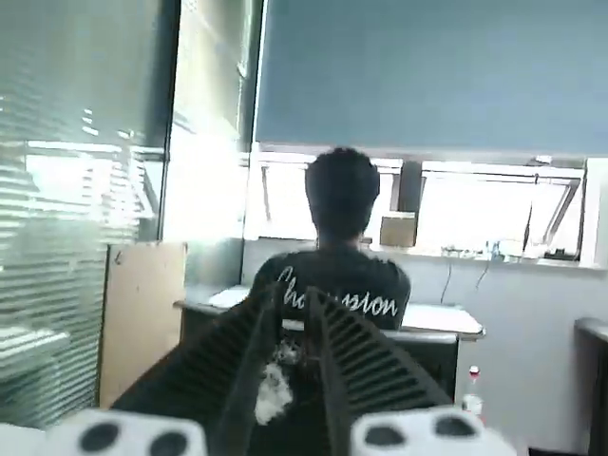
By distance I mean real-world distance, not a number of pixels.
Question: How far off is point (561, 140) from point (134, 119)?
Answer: 1.70 meters

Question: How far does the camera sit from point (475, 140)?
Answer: 1.91 meters

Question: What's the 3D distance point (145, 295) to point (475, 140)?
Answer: 1.51 meters

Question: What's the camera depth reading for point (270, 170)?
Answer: 2.16 meters

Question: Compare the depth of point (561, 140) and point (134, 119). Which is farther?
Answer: point (561, 140)

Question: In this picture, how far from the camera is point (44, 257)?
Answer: 0.94 meters

